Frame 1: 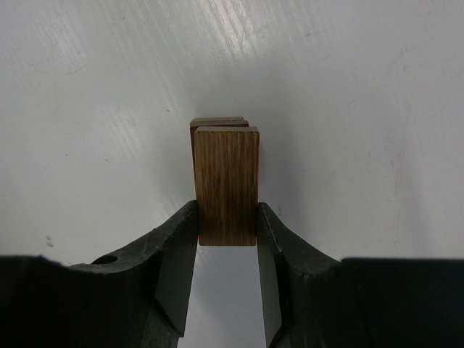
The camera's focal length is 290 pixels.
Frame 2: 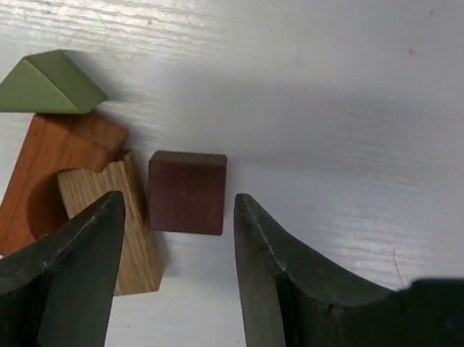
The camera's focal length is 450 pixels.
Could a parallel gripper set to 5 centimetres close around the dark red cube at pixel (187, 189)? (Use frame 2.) yes
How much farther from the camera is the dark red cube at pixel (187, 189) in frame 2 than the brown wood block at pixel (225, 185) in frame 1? 4.2 centimetres
